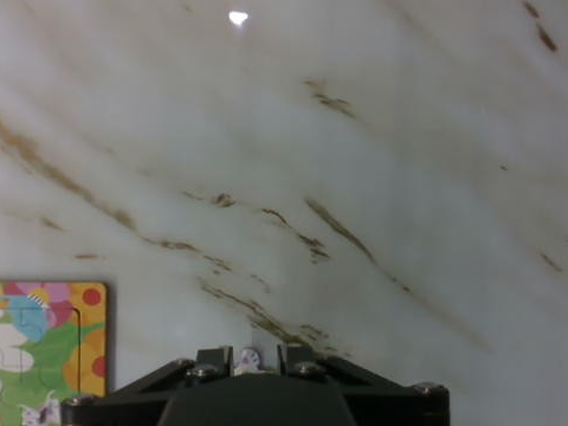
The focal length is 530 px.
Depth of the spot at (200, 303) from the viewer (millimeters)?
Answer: 277
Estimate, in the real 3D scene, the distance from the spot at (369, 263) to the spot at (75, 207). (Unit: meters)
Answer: 0.156
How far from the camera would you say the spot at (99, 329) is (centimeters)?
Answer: 27.1
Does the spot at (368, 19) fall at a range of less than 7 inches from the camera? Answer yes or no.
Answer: no
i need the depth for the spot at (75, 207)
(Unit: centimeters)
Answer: 27.4
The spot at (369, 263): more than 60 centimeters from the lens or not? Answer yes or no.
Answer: no
